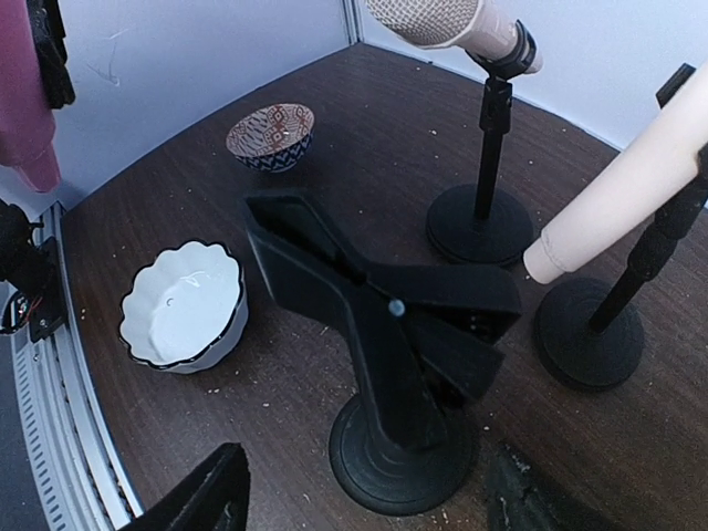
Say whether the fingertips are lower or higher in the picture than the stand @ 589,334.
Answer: In the picture, the fingertips appear lower than the stand @ 589,334.
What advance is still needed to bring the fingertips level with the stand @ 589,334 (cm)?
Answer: Roughly 17 cm ahead of the tips.
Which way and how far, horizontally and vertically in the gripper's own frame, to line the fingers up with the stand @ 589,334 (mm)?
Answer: Go 193 mm to the right and 80 mm down.
